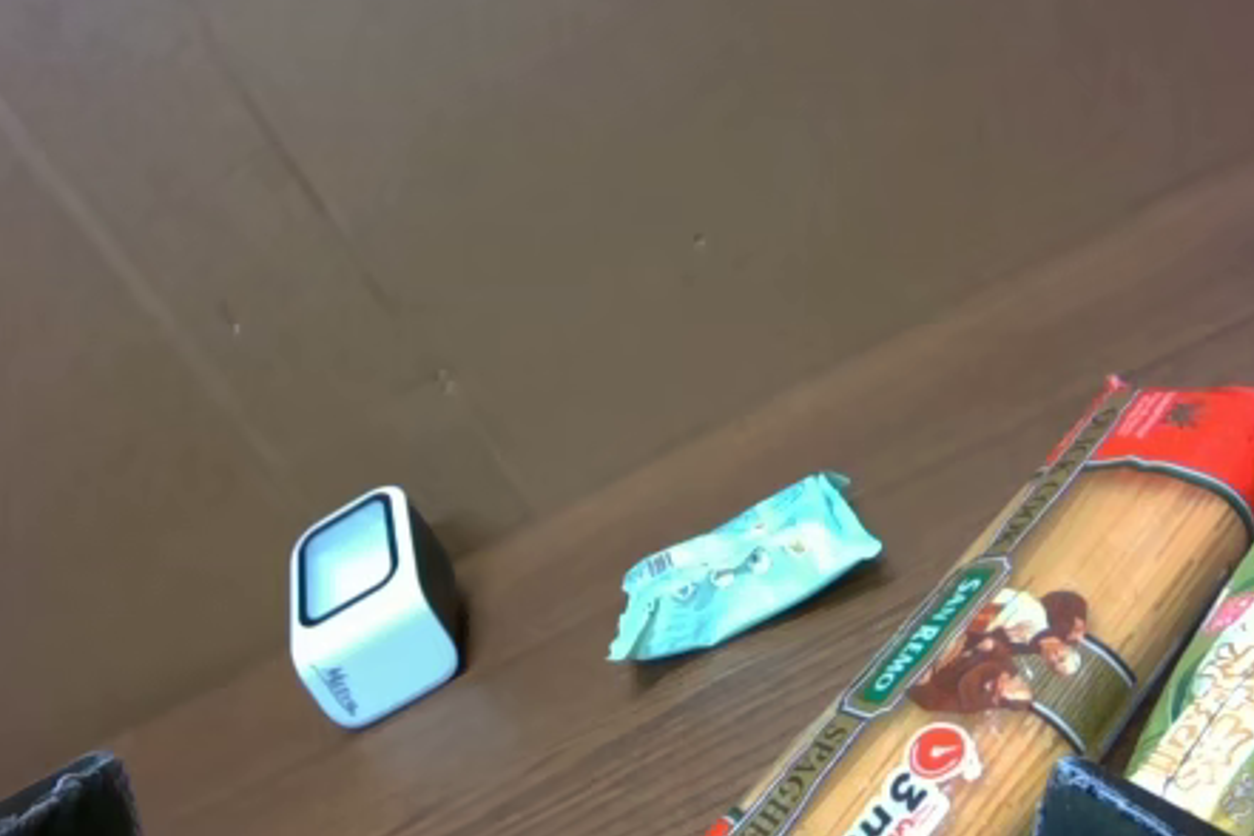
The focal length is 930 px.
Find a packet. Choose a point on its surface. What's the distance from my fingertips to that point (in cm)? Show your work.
Where the fingertips would meet: pixel (581, 807), depth ≈ 9.5 cm
Packet: pixel (709, 587), depth ≈ 43.6 cm
Forward = object depth − fingertip depth = 43.6 − 9.5 = 34.1 cm
Right of the fingertips ≈ 6.0 cm
Down from the fingertips ≈ 2.1 cm
Total distance = √(forward² + right² + down²) = √(34.1² + 6.0² + 2.1²) = 34.7 cm
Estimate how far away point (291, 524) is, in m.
0.699
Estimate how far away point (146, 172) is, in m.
0.596
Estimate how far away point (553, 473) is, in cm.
67.1
